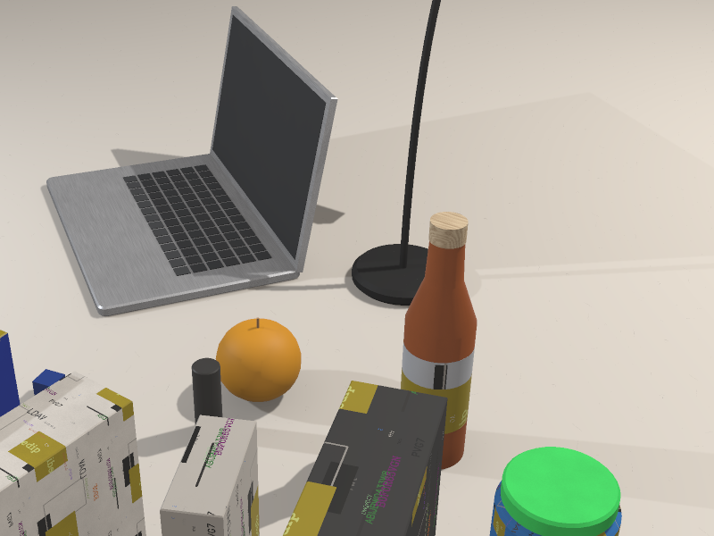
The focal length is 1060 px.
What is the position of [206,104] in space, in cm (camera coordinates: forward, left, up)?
(162.4, 23.1, 25.0)

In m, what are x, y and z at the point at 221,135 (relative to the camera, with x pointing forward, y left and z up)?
(1.399, 0.179, 0.175)

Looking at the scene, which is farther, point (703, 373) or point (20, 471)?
point (703, 373)

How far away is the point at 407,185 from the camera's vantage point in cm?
113.4

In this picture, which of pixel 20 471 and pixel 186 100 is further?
pixel 186 100

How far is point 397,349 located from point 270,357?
17.0cm

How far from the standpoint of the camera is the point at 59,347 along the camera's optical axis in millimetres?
1066

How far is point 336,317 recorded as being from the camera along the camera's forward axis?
1.13m

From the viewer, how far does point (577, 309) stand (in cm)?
115.3

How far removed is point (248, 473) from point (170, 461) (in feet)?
0.84

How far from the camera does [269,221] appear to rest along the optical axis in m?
1.25

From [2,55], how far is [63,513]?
1.26 metres

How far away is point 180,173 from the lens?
4.545ft

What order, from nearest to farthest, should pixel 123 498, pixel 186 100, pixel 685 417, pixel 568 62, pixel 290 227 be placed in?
pixel 123 498 → pixel 685 417 → pixel 290 227 → pixel 186 100 → pixel 568 62

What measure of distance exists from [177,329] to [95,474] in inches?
15.22

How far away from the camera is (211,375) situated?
3.006 feet

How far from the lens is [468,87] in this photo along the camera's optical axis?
5.630 ft

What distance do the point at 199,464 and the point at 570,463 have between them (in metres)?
0.26

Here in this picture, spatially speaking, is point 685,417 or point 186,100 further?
point 186,100

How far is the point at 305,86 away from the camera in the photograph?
115.2 centimetres

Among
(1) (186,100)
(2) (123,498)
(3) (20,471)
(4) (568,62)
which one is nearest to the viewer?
(3) (20,471)

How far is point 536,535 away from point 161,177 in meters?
0.83

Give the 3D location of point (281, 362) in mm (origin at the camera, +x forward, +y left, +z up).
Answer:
(962, 69, -86)
